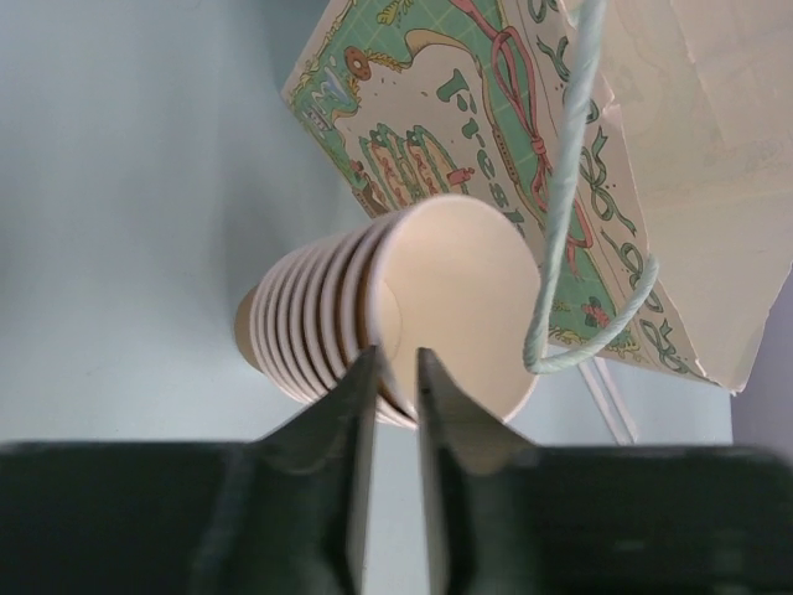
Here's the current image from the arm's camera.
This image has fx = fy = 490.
What advance is still needed to bring the fingertips level with the top cup @ (446,298)?
(A) 6.2 cm
(B) 12.6 cm
Answer:
A
You're trying to reach the top cup @ (446,298). Move left or right?
(A) left
(B) right
Answer:
B
